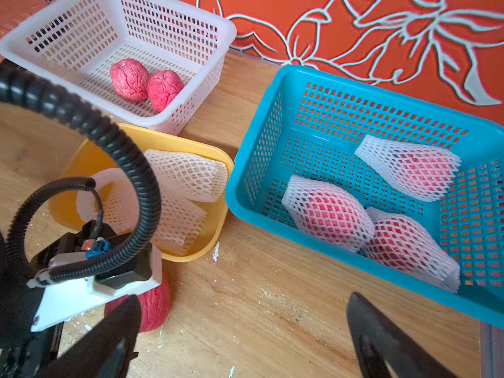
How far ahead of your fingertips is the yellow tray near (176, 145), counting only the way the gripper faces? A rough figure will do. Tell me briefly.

About 10 inches, forward only.

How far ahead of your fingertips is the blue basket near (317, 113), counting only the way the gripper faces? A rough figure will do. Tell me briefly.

About 13 inches, forward only.

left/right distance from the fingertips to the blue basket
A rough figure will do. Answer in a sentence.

I'd say 5 inches right.

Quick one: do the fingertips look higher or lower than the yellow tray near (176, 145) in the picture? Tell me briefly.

In the picture, the fingertips appear lower than the yellow tray near (176, 145).

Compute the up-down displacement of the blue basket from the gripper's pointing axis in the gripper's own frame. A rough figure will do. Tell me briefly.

1 inch up in the wrist view.

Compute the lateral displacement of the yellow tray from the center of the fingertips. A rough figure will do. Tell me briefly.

Around 4 inches left.

